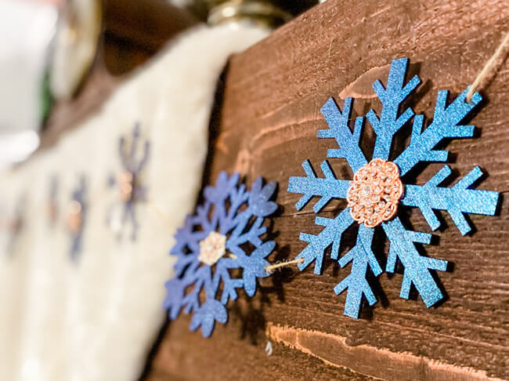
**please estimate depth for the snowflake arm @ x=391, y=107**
261mm

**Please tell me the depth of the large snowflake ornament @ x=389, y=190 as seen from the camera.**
252mm

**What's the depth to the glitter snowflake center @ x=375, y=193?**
257mm

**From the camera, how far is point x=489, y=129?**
235mm

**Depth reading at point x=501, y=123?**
233mm

